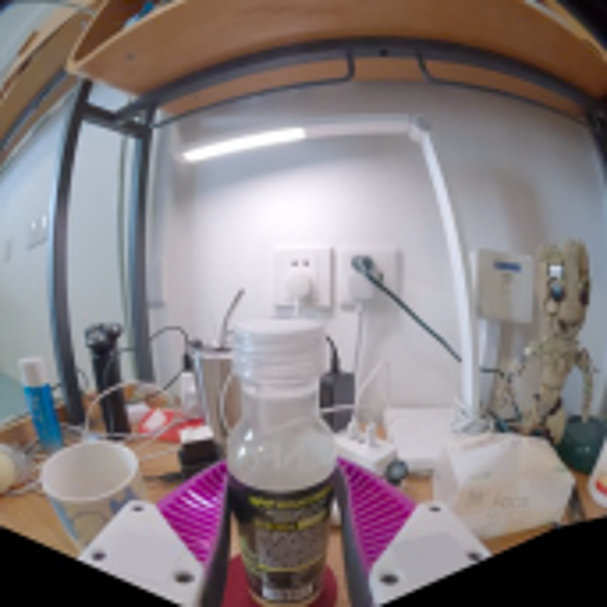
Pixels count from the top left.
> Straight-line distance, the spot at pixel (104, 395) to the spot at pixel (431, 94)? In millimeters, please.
approx. 640 millimeters
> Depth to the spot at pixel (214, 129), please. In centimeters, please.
approx. 46.8 centimeters
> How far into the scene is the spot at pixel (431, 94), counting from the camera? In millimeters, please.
approx. 364 millimeters
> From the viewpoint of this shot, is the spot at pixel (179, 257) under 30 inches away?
yes
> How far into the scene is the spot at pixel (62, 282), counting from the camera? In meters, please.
approx. 0.326 meters
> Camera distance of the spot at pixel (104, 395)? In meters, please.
approx. 0.327 meters
